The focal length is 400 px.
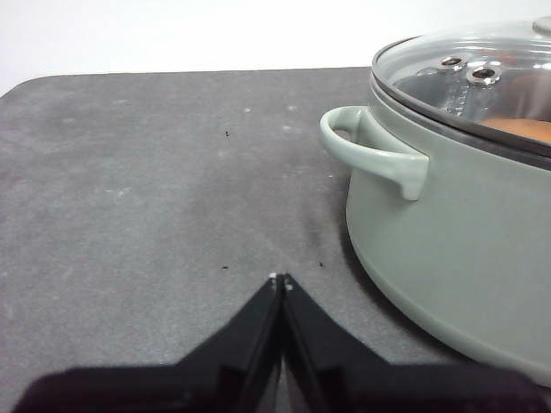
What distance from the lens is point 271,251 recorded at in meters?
0.318

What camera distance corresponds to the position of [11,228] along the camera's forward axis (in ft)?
1.136

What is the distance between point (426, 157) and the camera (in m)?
0.187

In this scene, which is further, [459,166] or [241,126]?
[241,126]

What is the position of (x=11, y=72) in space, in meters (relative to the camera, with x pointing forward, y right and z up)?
(0.706, -0.456, 0.232)

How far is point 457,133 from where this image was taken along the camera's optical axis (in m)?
0.174

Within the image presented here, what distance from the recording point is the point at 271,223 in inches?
13.65

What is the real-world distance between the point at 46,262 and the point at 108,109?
322 millimetres

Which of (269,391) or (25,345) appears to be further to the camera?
(25,345)

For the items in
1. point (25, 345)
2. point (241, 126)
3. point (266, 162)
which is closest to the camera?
point (25, 345)

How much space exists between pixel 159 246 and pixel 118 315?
0.070m

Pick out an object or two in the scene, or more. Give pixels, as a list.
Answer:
- potato (524, 131)

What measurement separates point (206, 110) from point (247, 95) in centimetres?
8.0

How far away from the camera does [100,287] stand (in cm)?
28.8

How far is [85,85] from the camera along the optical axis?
669 mm

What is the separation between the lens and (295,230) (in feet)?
1.112

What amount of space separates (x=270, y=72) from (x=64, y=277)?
523 mm

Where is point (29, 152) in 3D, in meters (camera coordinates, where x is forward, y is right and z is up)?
(0.465, -0.278, 0.061)
